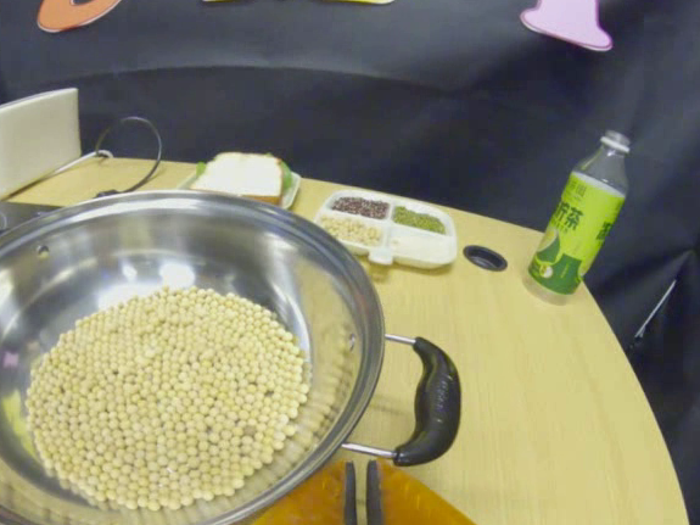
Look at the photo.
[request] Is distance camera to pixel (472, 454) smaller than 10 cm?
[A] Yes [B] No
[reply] B
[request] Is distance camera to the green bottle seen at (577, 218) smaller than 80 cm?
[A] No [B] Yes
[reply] B
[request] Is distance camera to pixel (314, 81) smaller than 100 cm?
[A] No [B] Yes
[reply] B
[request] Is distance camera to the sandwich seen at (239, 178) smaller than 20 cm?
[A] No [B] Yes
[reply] A
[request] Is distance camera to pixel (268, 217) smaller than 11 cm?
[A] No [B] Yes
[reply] A
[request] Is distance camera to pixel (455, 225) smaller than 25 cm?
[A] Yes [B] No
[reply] B
